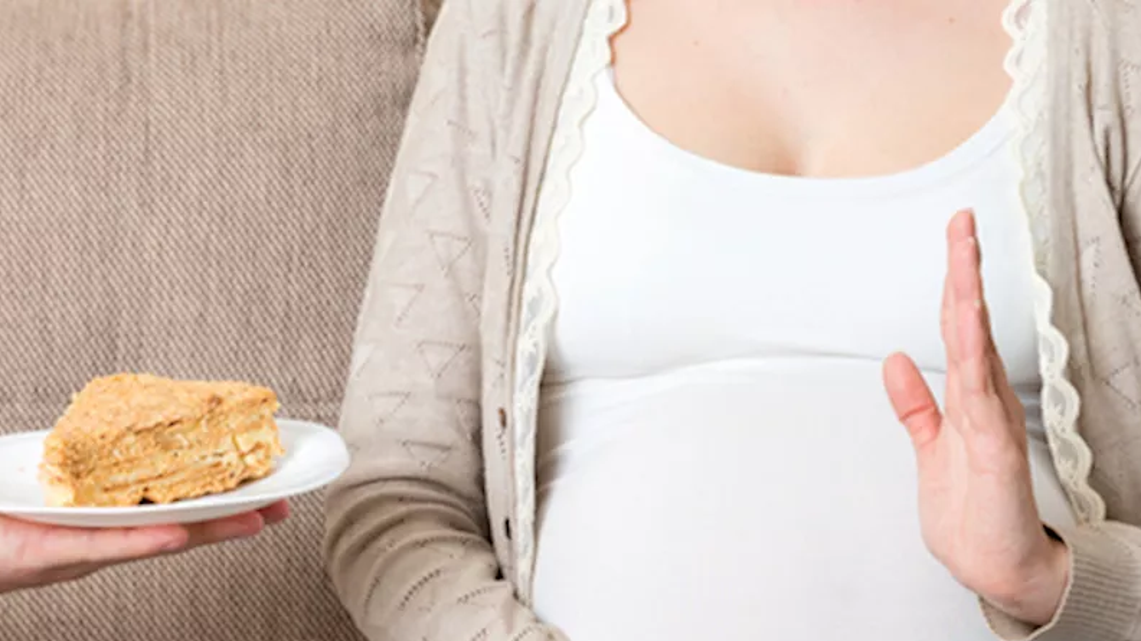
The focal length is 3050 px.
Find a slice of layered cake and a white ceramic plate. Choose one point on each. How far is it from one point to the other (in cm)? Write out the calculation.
Slice of layered cake: at (159, 441), depth ~ 130.2 cm
White ceramic plate: at (25, 497), depth ~ 129.3 cm
Offset across the image ~ 6.0 cm
Depth offset = 130.2 - 129.3 = 0.9 cm
Distance = sqrt(offset across the image**2 + depth offset**2) = sqrt(6.0**2 + 0.9**2) = 6.1 cm
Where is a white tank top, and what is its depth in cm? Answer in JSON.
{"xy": [787, 465], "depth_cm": 140.7}
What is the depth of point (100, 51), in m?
1.592
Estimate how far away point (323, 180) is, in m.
1.583
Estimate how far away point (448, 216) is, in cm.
149.8
